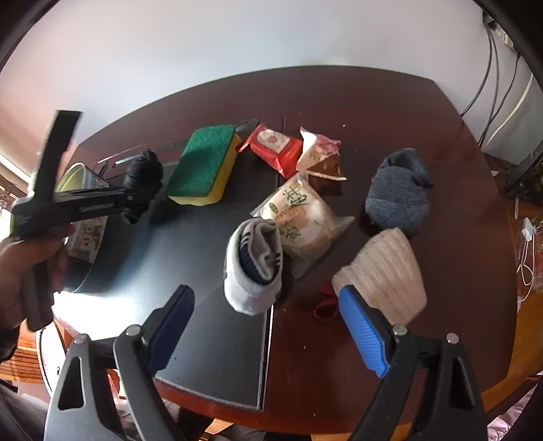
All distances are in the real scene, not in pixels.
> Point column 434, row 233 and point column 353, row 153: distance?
Approximately 5.4 inches.
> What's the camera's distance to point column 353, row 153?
Approximately 9.1 inches.
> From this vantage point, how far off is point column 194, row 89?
Approximately 15.3 inches.
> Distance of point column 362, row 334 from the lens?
Approximately 3.2 inches.
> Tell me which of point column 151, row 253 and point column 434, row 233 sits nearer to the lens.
Point column 434, row 233.
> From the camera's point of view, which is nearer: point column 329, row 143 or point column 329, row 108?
Point column 329, row 143.
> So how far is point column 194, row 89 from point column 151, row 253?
Approximately 15.5 inches.
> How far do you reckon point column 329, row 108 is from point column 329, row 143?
Approximately 4.4 inches.
